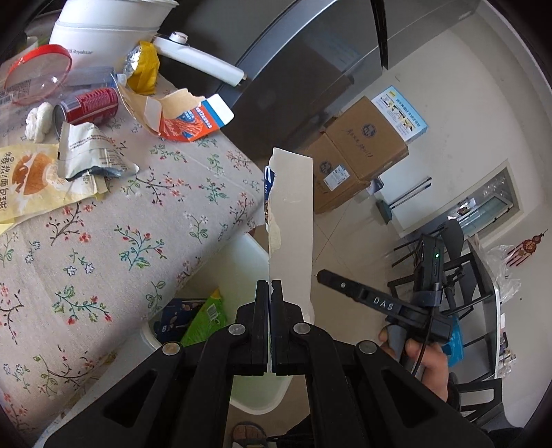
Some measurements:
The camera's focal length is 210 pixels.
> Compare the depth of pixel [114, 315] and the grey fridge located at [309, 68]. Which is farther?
My answer is the grey fridge located at [309, 68].
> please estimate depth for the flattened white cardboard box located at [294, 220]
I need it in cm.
It's about 14.0 cm away.
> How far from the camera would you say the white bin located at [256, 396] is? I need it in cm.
Looks like 24.2 cm.
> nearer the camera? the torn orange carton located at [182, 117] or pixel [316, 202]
The torn orange carton located at [182, 117] sits closer.
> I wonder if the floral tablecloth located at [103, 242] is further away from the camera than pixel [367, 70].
no
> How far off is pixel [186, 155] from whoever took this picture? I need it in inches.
It's roughly 11.0 in from the lens.
